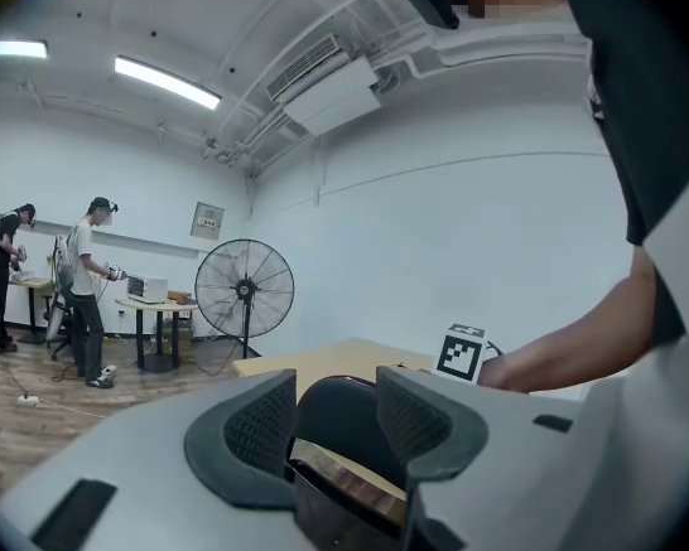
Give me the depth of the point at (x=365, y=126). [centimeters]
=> 189.1 cm
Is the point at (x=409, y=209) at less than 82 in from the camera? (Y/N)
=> Y
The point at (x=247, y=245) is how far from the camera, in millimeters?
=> 1420 mm
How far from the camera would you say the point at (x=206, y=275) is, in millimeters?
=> 1297 mm
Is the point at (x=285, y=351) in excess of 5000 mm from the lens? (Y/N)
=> N
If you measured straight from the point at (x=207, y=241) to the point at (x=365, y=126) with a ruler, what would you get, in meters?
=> 2.934 m
